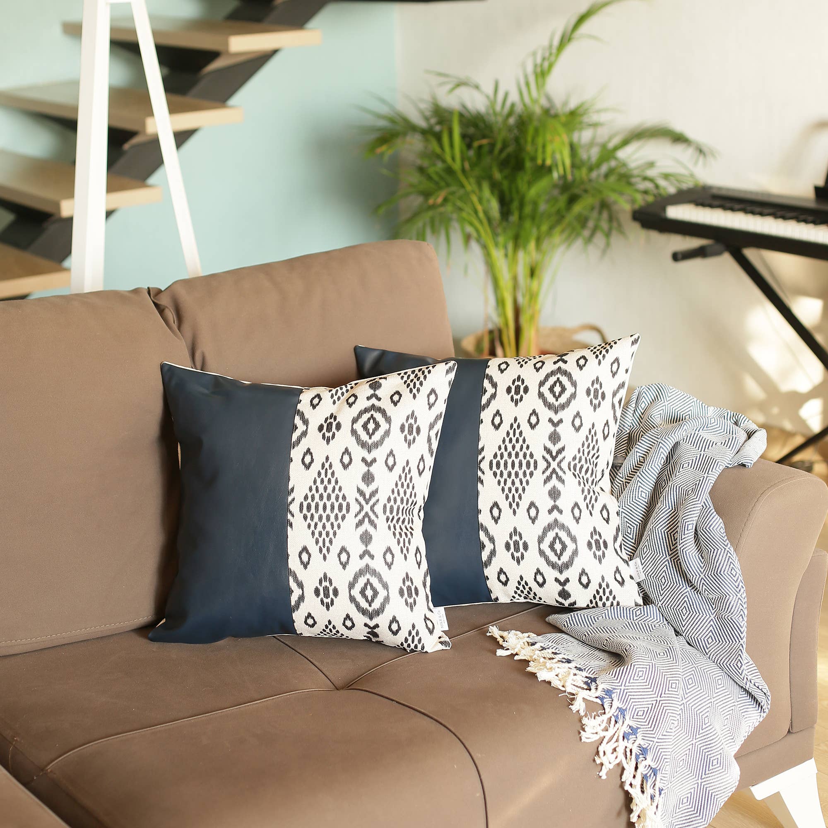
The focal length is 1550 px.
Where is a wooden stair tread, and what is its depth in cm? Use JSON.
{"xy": [212, 34], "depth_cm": 404.1}
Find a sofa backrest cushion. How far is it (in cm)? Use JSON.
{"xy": [312, 313], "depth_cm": 267.3}
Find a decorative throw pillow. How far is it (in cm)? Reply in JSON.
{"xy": [304, 508], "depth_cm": 235.8}
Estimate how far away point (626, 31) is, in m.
4.338
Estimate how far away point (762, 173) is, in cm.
410.5
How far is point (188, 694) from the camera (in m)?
2.268
